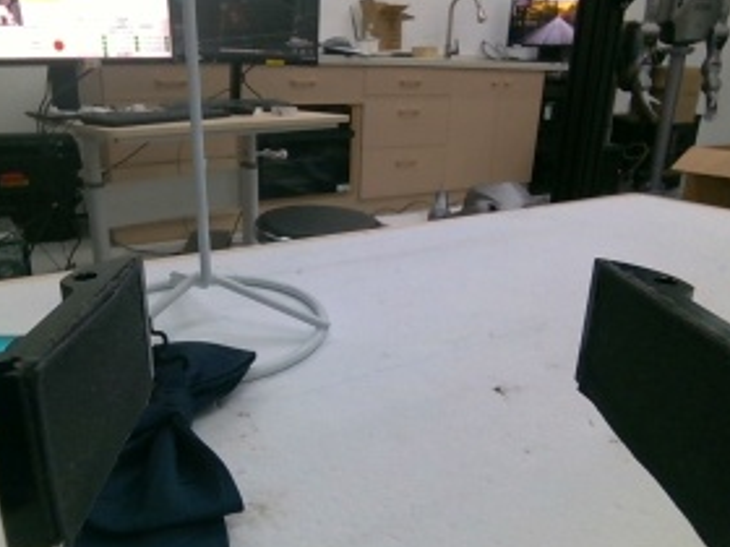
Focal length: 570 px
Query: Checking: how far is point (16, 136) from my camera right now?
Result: The camera is 2.29 meters from point (16, 136).
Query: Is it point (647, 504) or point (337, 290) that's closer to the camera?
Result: Point (647, 504) is closer.
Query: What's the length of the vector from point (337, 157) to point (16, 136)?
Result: Estimated: 1.64 meters.
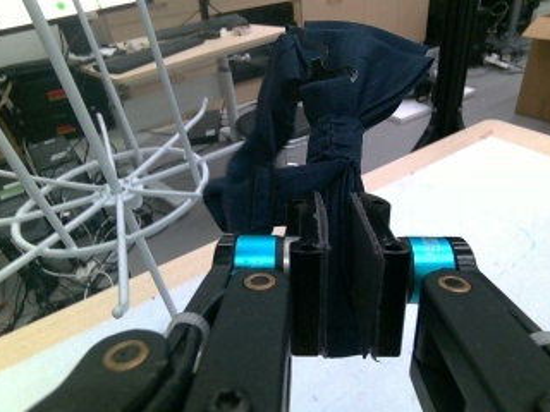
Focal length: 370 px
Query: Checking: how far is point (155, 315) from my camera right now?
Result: The camera is 0.39 meters from point (155, 315).
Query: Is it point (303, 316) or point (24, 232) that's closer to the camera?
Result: Point (303, 316) is closer.
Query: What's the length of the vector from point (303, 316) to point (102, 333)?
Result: Estimated: 0.36 meters.
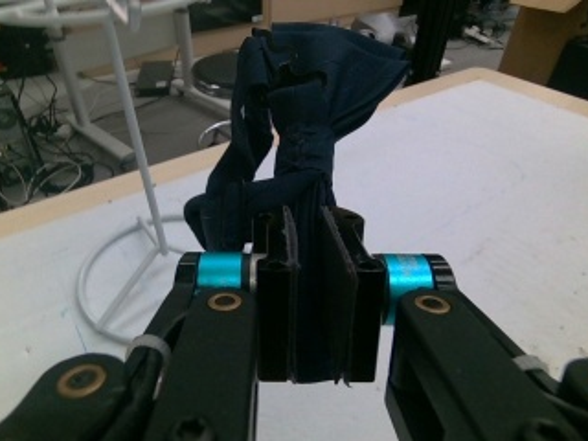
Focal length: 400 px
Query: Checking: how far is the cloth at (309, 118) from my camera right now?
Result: The camera is 0.10 meters from the cloth at (309, 118).
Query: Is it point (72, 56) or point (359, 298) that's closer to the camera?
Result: Point (359, 298) is closer.
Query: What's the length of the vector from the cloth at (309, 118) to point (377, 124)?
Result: Estimated: 0.45 meters.
